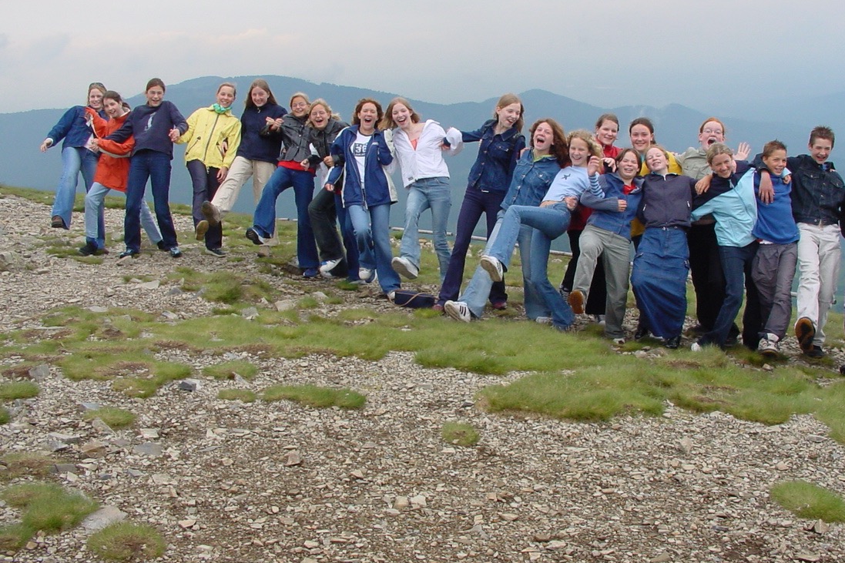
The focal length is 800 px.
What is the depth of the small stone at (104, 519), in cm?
711.7
